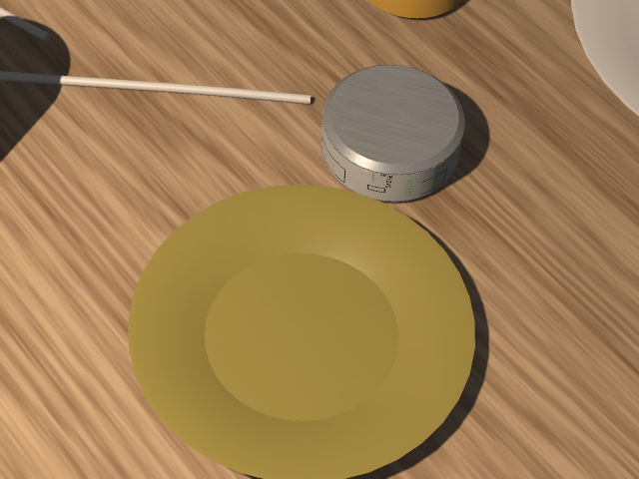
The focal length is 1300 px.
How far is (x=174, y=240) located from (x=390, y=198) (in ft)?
0.431

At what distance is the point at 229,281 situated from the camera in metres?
0.735

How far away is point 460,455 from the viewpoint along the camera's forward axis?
68.3cm

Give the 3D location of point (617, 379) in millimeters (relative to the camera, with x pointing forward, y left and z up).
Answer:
(713, -164, -77)

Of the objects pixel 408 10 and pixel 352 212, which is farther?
pixel 408 10

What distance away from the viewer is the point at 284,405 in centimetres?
69.2

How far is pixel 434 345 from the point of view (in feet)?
2.322

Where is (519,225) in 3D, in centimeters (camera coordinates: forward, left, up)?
(77.0, -11.9, 0.9)

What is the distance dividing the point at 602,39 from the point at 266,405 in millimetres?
335

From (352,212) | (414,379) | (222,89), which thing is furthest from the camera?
(222,89)

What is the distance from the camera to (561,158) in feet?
2.627

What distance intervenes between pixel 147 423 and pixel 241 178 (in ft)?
0.560

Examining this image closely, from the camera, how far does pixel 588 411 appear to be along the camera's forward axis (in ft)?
2.300

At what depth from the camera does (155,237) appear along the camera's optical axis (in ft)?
2.481

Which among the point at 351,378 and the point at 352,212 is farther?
the point at 352,212

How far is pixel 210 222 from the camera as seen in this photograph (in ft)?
2.446

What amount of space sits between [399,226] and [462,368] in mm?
98
